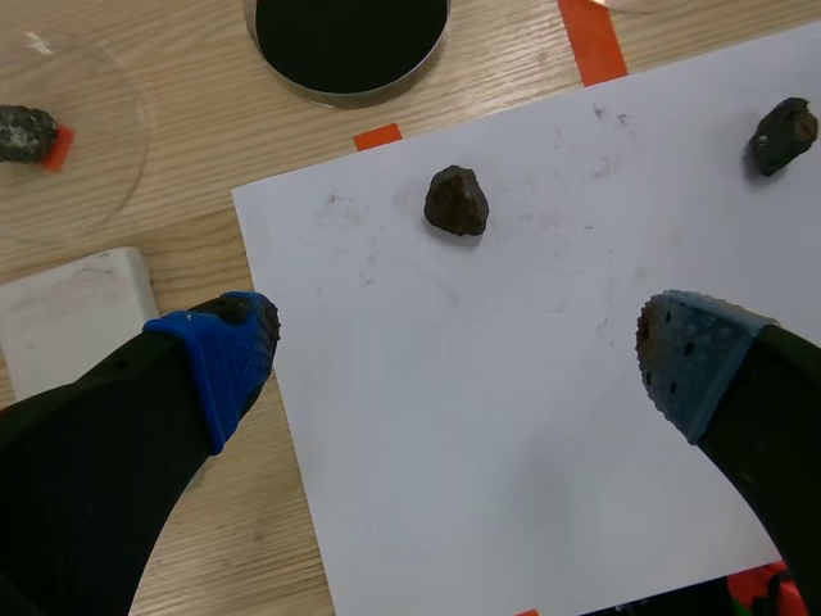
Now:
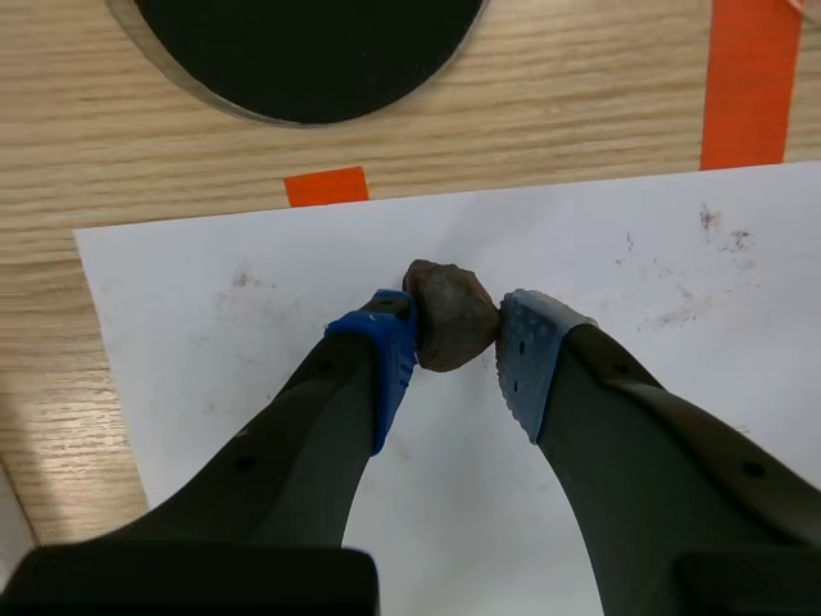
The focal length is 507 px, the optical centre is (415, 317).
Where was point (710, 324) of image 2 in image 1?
[625, 172]
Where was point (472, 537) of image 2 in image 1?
[515, 362]
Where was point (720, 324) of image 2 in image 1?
[631, 171]
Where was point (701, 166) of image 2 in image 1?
[584, 85]
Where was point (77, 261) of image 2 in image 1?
[232, 208]
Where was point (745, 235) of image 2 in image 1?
[624, 116]
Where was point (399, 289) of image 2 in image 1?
[428, 187]
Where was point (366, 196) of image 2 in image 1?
[400, 137]
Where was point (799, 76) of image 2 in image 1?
[618, 32]
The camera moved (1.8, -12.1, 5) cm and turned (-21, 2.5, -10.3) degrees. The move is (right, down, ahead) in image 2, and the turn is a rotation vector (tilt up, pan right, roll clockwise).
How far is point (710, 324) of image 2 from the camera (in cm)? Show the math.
Same point in image 1: (625, 172)
Lens distortion: small
Corrected for the turn = (625, 172) rotated by (21, -2.5, 10.3) degrees = (679, -8)
Parallax in y = -8 - 324 = -332 px
Pixels from centre = -8 - 317 = -325 px
Depth = (focal length · move down - pixels from centre · move ahead) / parallax = (507 · (-12.1) - (-325) · 5) / (-332) = (-6134.7 - (-1625)) / (-332) = -4509.7 / (-332) = 13.6 cm
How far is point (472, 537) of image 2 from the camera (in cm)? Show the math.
Same point in image 1: (515, 362)
Lens distortion: small
Corrected for the turn = (515, 362) rotated by (21, -2.5, 10.3) degrees = (502, 190)
Parallax in y = 190 - 537 = -347 px
Pixels from centre = 190 - 317 = -127 px
Depth = (focal length · move down - pixels from centre · move ahead) / parallax = (507 · (-12.1) - (-127) · 5) / (-347) = (-6134.7 - (-635)) / (-347) = -5499.7 / (-347) = 15.8 cm
